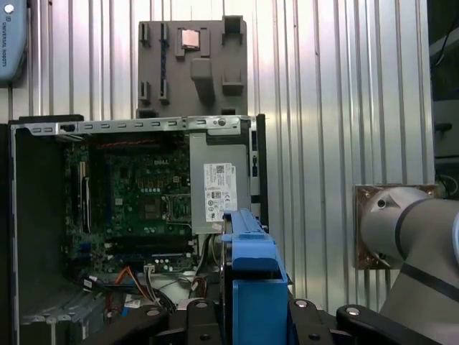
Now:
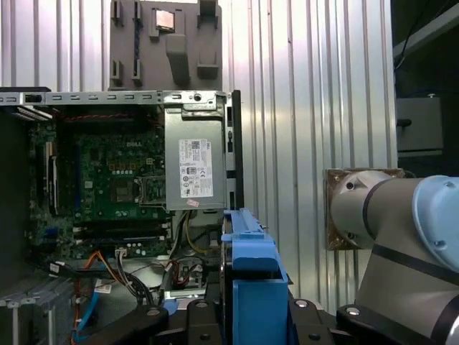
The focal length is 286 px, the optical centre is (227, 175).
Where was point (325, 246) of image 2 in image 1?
[354, 265]
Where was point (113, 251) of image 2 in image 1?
[142, 266]
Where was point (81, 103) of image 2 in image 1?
[110, 131]
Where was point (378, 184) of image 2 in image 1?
[412, 204]
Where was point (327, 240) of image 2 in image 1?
[356, 258]
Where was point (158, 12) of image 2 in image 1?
[183, 32]
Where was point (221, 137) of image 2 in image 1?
[246, 161]
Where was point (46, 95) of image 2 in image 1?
[79, 125]
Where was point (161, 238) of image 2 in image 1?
[188, 255]
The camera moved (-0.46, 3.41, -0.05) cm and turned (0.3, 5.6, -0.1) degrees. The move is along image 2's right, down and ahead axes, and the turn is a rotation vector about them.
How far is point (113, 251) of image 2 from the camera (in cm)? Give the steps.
Match in image 1: (142, 266)
Lens distortion: small
Corrected for the turn = (142, 266) rotated by (-0.3, -5.6, 0.1) degrees = (110, 271)
Shift in y = 271 − 251 = 20 px
Pixels from centre = 271 − 175 = 96 px
Depth = (focal length × move down − pixels from centre × move ahead) ÷ shift = (286 × 3.41 − 96 × (-0.05)) ÷ 20 = (975.26 − (-4.8)) ÷ 20 = 980.06 ÷ 20 = 49.0 cm
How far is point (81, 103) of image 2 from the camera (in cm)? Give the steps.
Match in image 1: (110, 131)
Lens distortion: small
Corrected for the turn = (110, 131) rotated by (-0.3, -5.6, 0.1) degrees = (76, 130)
Shift in y = 130 − 103 = 27 px
Pixels from centre = 130 − 175 = -45 px
Depth = (focal length × move down − pixels from centre × move ahead) ÷ shift = (286 × 3.41 − (-45) × (-0.05)) ÷ 27 = (975.26 − 2.25) ÷ 27 = 973.01 ÷ 27 = 36.0 cm
